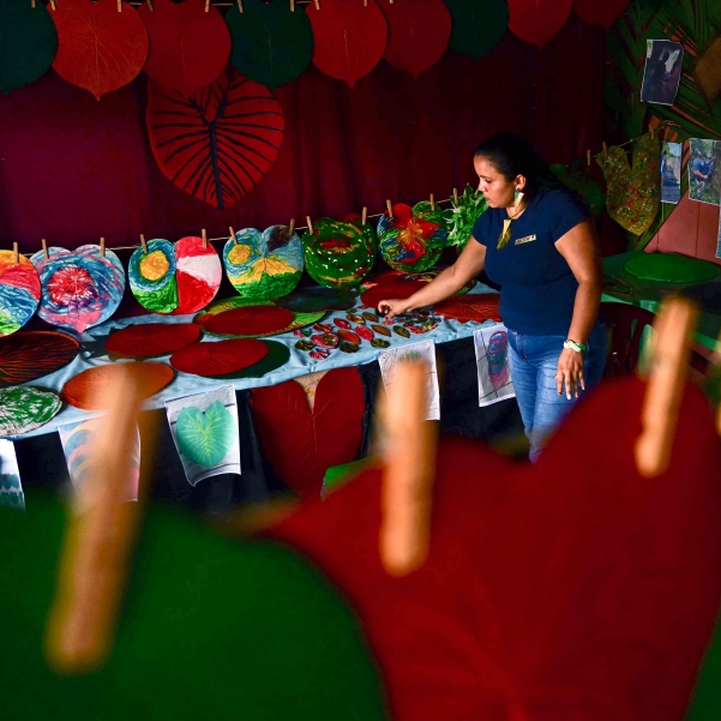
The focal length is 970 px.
- If I drew a straight line from the woman's dark blue t-shirt seen at [533, 263] to the table with light blue cloth seen at [176, 389], how long would it be?
- 1.2 m
- Please report the distance between the lens and the woman.
- 3.2 m
- Tell me the distance from the camera to the woman's dark blue t-shirt.
- 3.1 m
- distance camera the table with light blue cloth
- 3.0 m
